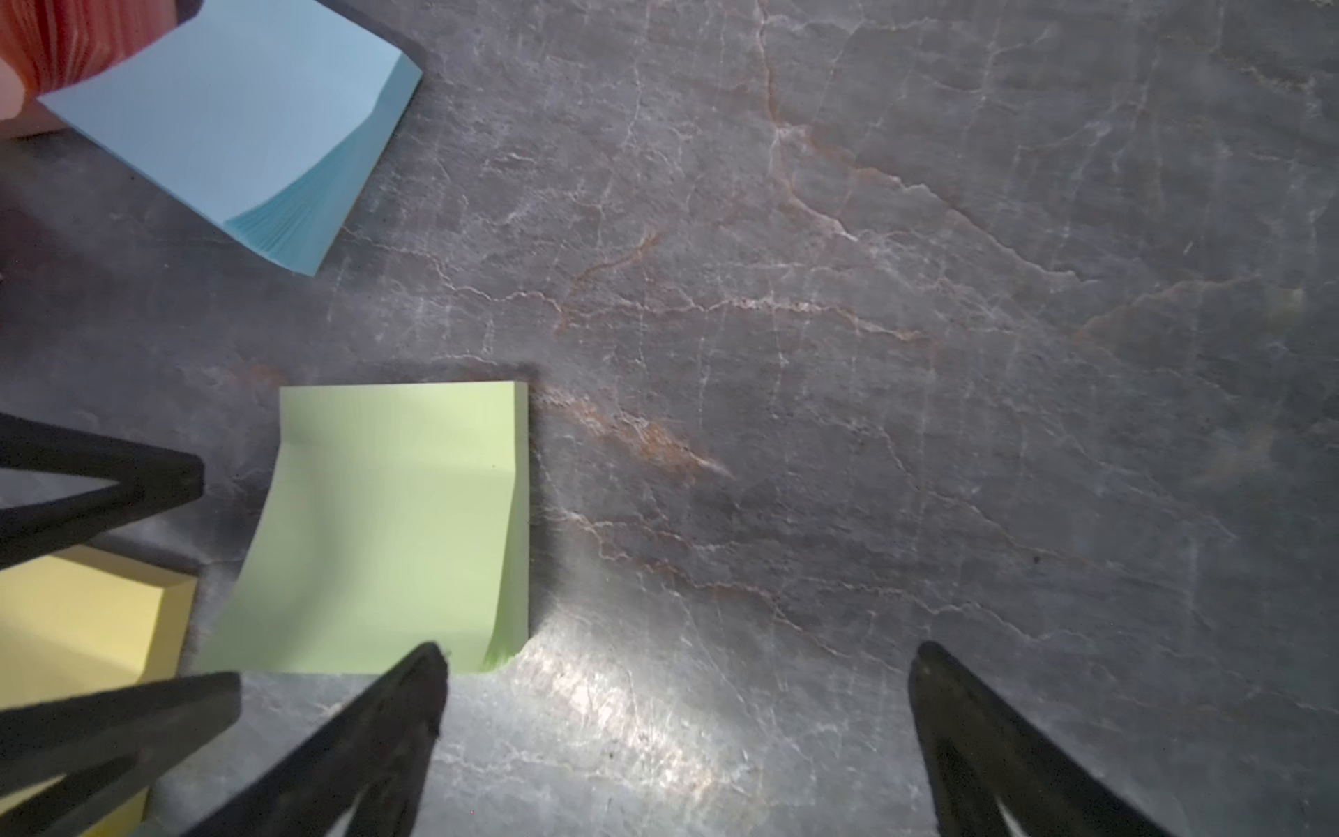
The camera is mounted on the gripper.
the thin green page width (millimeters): 89
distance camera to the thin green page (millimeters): 139
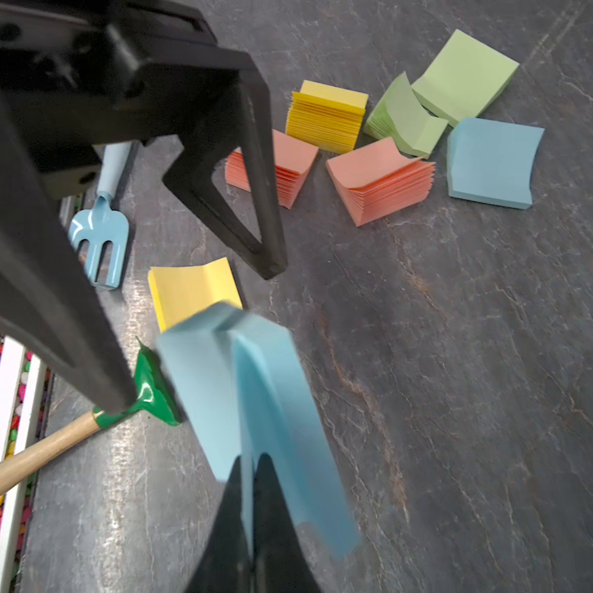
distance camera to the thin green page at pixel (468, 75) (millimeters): 363
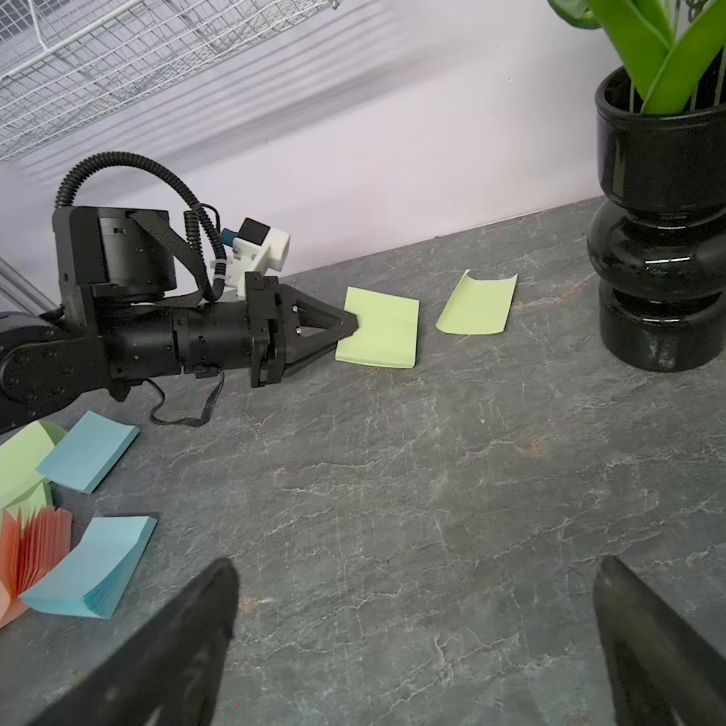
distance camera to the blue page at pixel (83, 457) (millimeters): 457
